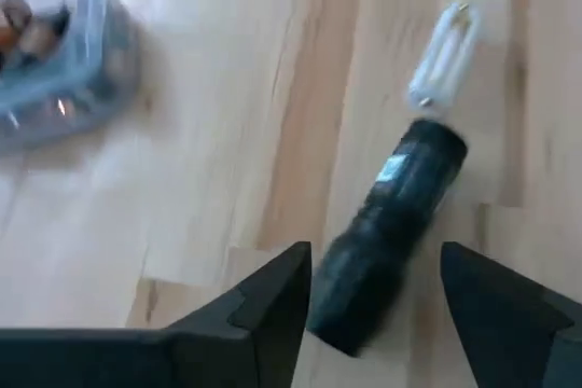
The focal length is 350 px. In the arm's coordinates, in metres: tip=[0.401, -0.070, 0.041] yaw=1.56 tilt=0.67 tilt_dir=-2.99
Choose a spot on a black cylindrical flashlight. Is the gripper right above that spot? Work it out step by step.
Black cylindrical flashlight: at (396, 229)
Where the gripper would land: (377, 262)
Offset right in the image ≈ 0.007 m
Offset up in the image ≈ 0.012 m
Image right, in the arm's axes = (cos(yaw), sin(yaw)) = (cos(1.56), sin(1.56)) = (0.011, 1.000)
Image up, in the arm's axes = (-sin(yaw), cos(yaw)) = (-1.000, 0.011)
Move = offset right × image right + offset up × image up = 0.007 × (0.011, 1.000) + 0.012 × (-1.000, 0.011) = (-0.012, 0.007) m
Goal = tip + move = (0.401, -0.070) + (-0.012, 0.007) = (0.389, -0.063) m
Distance to move = √((-0.012)² + 0.007²) = 0.014 m
Lined up (within 0.02 m)? 0.014 < 0.02, so yes
